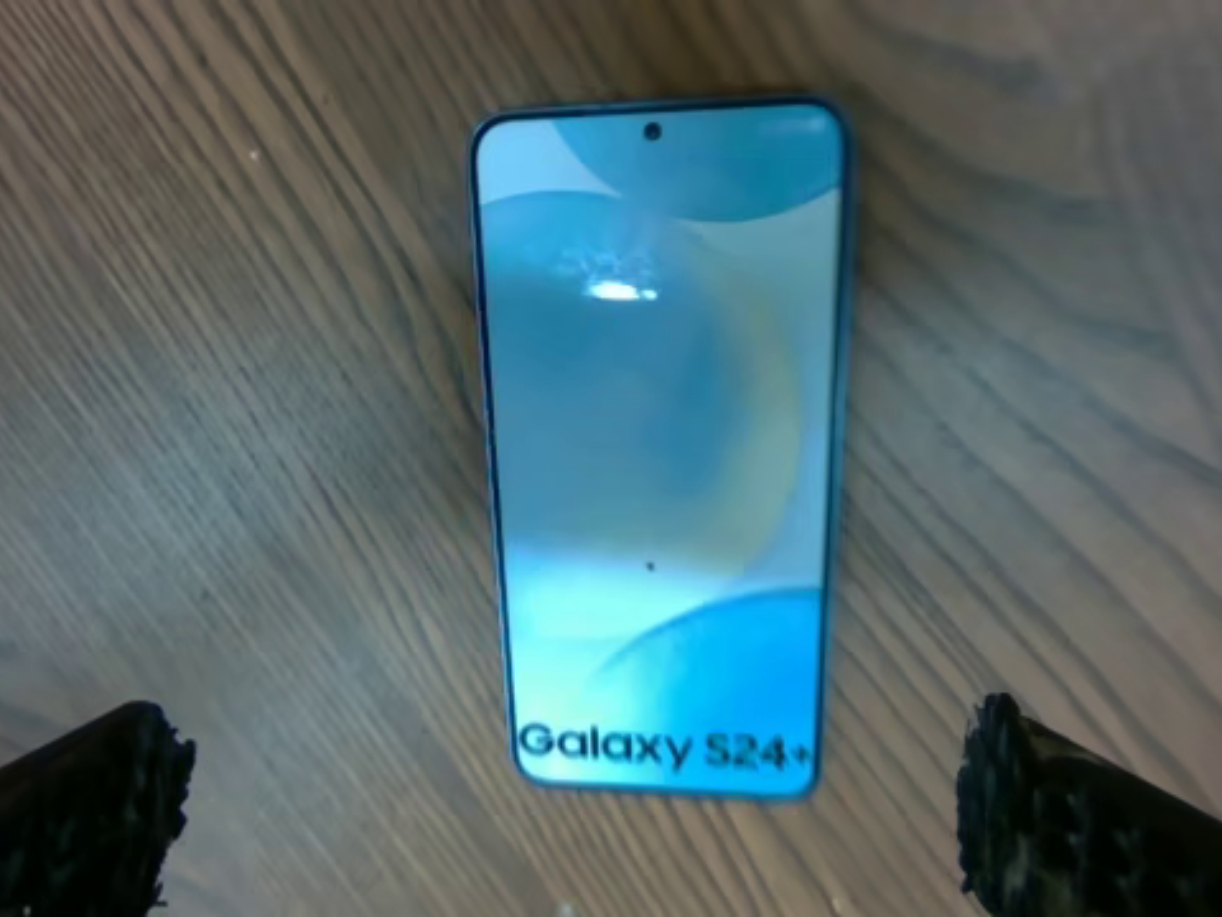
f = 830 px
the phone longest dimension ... 156 millimetres
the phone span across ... 75 millimetres
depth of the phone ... 164 millimetres
